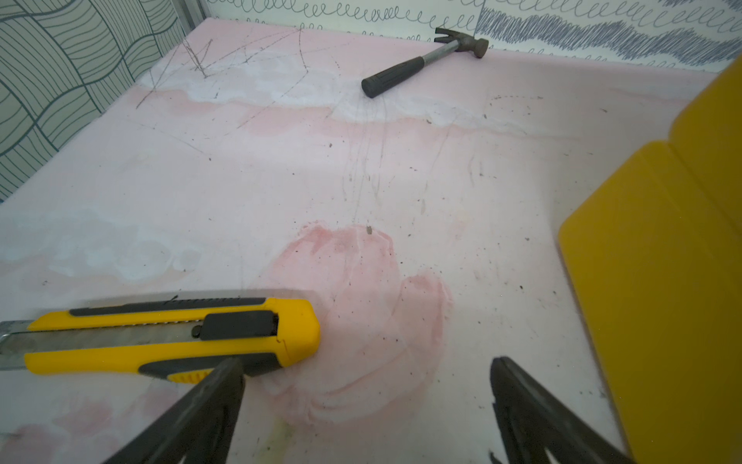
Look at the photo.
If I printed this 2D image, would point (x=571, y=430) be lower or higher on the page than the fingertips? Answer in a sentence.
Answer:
Point (x=571, y=430) is lower in the 2D image.
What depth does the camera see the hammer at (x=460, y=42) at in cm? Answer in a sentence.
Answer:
The picture puts the hammer at (x=460, y=42) at a depth of 31.8 centimetres.
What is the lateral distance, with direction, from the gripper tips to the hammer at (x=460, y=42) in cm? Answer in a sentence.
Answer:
The TCP must translate sideways to align with the hammer at (x=460, y=42), by 11.4 centimetres to the right.
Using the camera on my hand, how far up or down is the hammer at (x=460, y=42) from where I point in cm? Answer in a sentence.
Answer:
To line the gripper up with the hammer at (x=460, y=42) in its own frame, it must move 13.5 centimetres up.
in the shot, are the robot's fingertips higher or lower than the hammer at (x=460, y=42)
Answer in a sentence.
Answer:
In the shot, the robot's fingertips appear lower than the hammer at (x=460, y=42).
